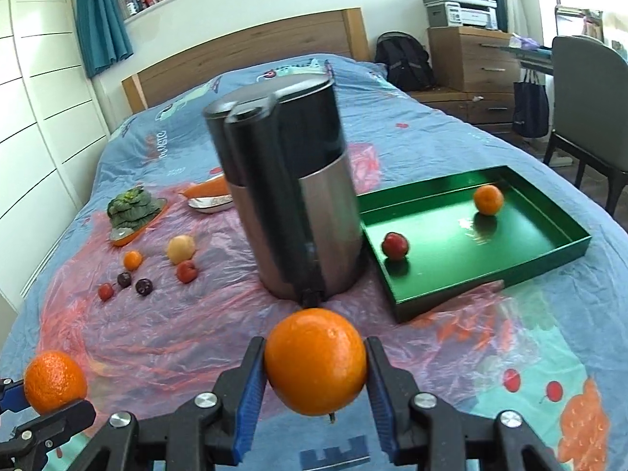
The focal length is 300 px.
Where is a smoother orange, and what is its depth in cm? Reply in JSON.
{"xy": [313, 351], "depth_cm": 9.7}
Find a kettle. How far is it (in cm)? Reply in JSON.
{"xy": [276, 130], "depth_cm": 17.5}
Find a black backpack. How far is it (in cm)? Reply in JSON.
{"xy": [407, 61], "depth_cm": 136.9}
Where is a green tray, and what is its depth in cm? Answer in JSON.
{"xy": [462, 250], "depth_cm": 34.6}
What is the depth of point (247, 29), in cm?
129.4
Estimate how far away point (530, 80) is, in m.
1.08
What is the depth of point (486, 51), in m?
1.16
